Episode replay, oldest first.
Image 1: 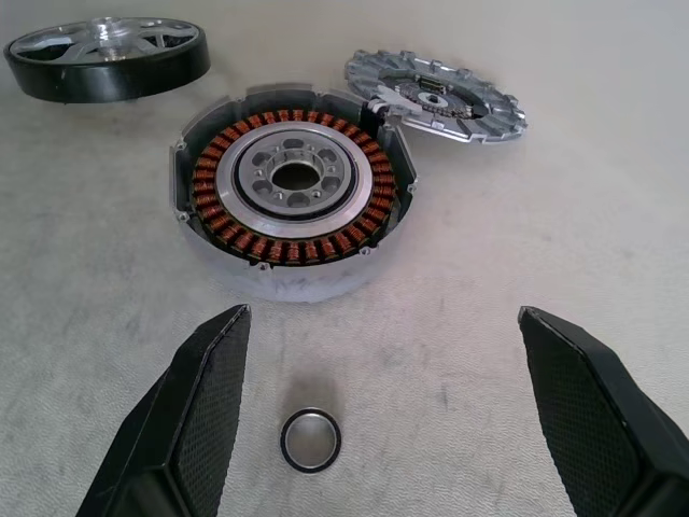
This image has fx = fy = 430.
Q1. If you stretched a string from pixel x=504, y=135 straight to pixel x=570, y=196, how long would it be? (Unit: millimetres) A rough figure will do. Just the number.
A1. 41

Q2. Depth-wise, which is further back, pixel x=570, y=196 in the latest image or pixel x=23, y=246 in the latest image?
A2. pixel x=570, y=196 in the latest image

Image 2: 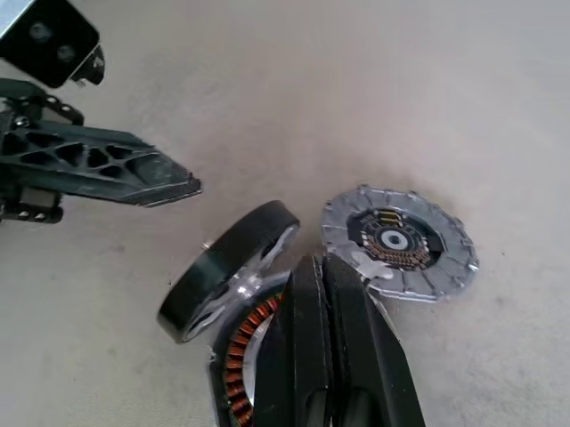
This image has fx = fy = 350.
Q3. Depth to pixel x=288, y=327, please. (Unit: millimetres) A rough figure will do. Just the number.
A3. 71

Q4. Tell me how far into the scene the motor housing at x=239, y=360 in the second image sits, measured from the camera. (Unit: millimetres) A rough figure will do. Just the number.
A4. 165

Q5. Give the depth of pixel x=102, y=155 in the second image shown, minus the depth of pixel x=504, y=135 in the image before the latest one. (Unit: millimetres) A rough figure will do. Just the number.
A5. -61

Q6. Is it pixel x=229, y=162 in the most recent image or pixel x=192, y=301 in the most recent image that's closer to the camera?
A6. pixel x=192, y=301 in the most recent image

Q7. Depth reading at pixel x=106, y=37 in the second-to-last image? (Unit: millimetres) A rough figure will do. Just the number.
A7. 203

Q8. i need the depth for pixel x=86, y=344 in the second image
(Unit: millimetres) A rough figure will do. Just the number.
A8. 202

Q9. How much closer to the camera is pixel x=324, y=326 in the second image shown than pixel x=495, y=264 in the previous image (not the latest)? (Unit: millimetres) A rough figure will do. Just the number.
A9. 96

